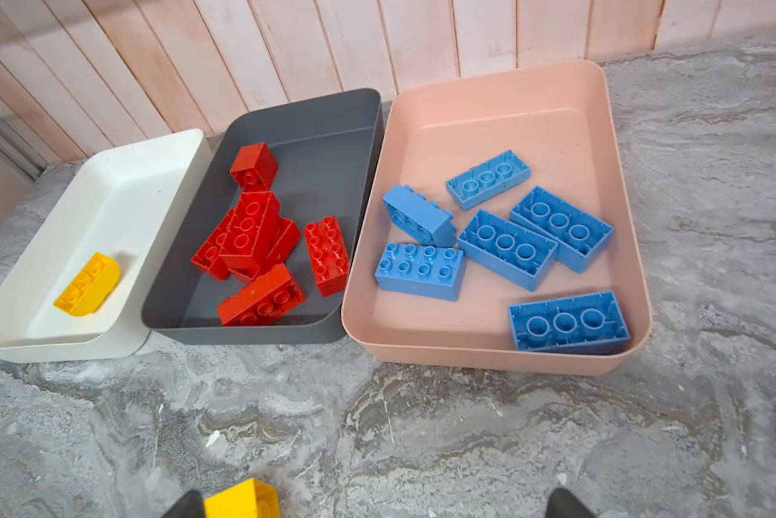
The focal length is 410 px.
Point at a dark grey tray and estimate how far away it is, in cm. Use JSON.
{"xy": [323, 134], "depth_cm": 47.4}
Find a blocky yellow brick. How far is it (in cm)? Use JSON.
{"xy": [97, 278], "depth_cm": 41.3}
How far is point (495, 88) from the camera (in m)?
0.389
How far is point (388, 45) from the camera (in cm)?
47.3
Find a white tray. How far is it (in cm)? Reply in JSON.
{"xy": [121, 207], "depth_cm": 51.9}
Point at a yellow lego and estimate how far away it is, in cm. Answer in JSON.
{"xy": [242, 512], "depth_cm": 23.6}
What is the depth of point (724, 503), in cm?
20.2
